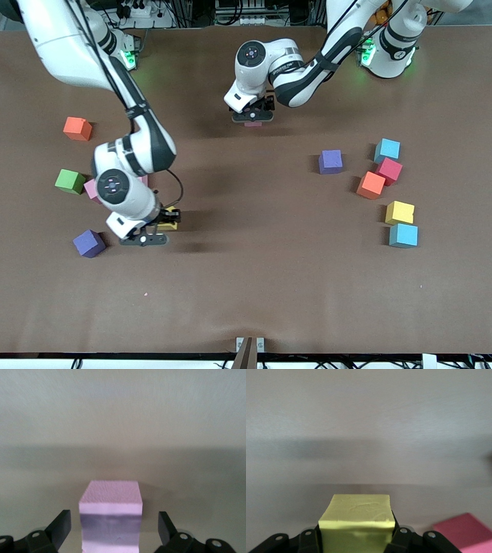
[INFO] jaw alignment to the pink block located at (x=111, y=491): left 3 mm and up 31 mm
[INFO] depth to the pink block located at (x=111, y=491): 159 mm
